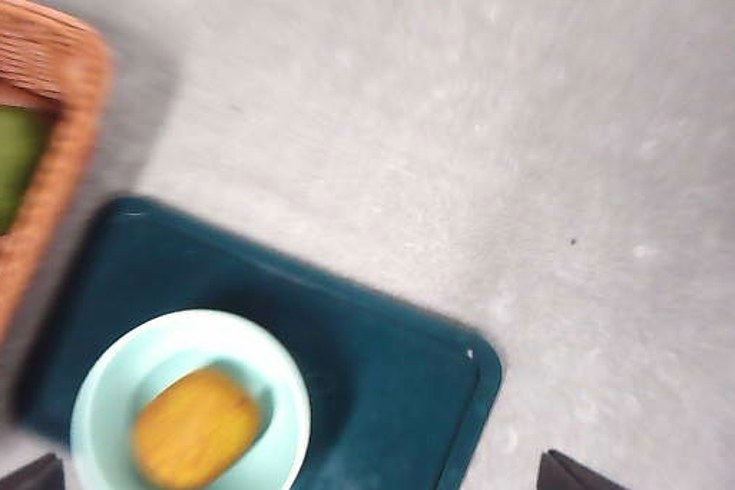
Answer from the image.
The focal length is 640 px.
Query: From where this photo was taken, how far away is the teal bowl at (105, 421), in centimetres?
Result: 34.8 cm
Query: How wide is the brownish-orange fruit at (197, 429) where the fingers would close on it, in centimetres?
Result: 7.3 cm
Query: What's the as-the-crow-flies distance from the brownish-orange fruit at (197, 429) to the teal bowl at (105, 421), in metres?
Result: 0.050 m
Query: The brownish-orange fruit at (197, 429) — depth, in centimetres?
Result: 34.6 cm
